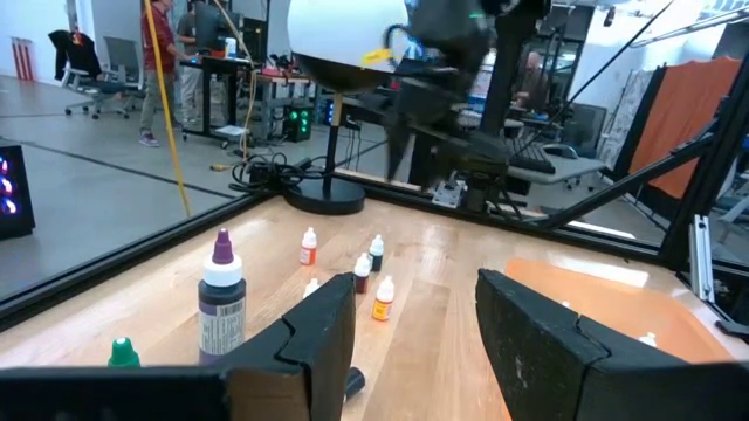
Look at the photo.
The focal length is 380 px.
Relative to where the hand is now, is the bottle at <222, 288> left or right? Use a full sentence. The bottle at <222, 288> lies to the gripper's left.
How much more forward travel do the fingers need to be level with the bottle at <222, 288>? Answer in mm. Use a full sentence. The approach-axis offset between the TCP and the bottle at <222, 288> is 144 mm.
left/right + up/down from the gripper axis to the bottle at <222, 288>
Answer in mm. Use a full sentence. The in-plane displacement from the gripper axis to the bottle at <222, 288> amounts to 124 mm left and 89 mm down.
